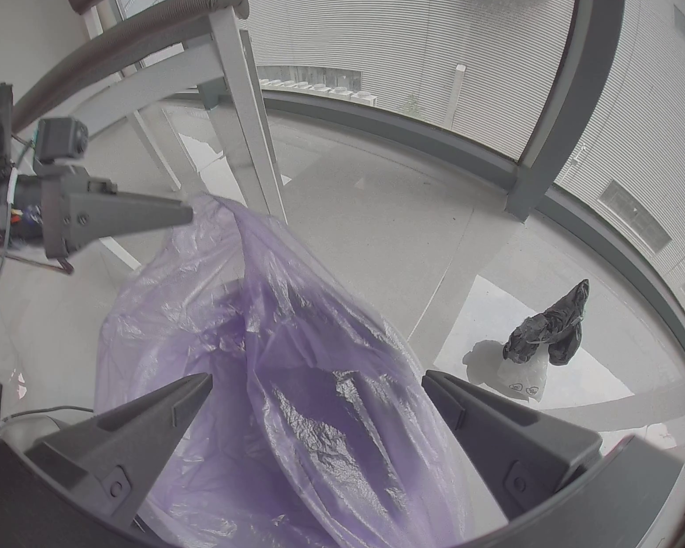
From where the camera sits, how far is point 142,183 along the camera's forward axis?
2.087ft

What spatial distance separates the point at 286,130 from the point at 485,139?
0.681 metres

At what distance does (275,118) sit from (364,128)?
0.408 metres

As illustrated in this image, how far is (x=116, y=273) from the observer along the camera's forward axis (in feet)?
1.425

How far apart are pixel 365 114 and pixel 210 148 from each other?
1.957 feet

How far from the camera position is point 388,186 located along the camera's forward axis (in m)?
0.577

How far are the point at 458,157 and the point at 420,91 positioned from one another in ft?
0.769

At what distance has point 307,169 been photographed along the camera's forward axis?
62.2 cm

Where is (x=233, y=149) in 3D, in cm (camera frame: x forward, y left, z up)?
(69.8, 38.3, 45.1)

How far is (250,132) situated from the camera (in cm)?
23.4

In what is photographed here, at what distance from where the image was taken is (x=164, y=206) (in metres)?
0.101

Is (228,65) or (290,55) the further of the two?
(290,55)

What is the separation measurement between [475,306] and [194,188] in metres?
0.817

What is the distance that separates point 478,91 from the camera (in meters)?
0.469

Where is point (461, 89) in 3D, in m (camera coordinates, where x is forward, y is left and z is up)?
(0.494, -0.349, 0.502)

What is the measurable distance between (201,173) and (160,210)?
2.356ft

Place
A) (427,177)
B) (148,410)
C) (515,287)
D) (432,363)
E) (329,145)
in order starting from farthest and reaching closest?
1. (329,145)
2. (427,177)
3. (515,287)
4. (432,363)
5. (148,410)

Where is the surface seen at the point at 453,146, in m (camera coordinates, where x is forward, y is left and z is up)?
(0.582, -0.331, 0.362)

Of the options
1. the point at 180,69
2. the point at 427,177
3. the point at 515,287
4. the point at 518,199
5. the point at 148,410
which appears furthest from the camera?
the point at 427,177

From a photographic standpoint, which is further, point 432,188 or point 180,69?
point 432,188

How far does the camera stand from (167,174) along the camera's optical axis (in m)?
0.538

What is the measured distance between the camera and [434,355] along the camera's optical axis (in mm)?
378

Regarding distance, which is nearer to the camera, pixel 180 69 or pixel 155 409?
pixel 155 409
